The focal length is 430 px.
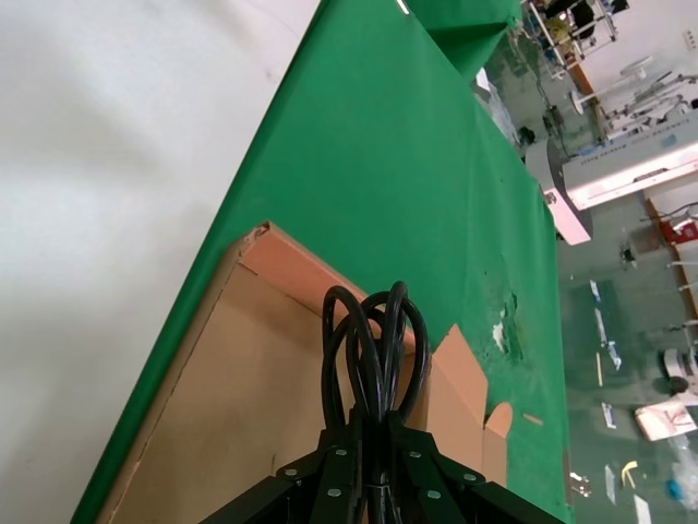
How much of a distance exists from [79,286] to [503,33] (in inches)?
48.34

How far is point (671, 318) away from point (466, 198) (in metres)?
6.675

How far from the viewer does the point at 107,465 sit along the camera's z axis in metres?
0.212

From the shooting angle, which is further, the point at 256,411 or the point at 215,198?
the point at 215,198

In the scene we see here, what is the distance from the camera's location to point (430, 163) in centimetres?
55.6

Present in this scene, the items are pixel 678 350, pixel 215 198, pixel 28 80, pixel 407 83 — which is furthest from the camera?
pixel 678 350

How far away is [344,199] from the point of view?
0.410 meters

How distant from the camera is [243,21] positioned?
380 millimetres

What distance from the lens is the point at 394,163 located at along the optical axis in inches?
19.39

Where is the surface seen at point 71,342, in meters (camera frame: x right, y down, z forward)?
(-0.143, 0.039, 0.216)

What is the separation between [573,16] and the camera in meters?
4.643

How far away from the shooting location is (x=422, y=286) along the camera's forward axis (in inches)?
18.36

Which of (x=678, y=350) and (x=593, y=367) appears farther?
(x=678, y=350)

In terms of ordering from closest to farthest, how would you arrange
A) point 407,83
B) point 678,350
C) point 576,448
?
1. point 407,83
2. point 576,448
3. point 678,350

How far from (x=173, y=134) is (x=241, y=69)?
105 millimetres

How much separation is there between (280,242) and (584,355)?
330.1 centimetres

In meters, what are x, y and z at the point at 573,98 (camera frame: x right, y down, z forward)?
(2.780, -2.081, 5.307)

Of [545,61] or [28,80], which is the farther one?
[545,61]

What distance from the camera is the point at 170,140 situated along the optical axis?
11.45 inches

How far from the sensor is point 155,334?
9.70 inches

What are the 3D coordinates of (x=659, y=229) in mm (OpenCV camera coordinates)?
(5073, -579, 6963)

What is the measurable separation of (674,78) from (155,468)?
6650 mm

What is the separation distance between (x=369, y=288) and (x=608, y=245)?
16.458ft
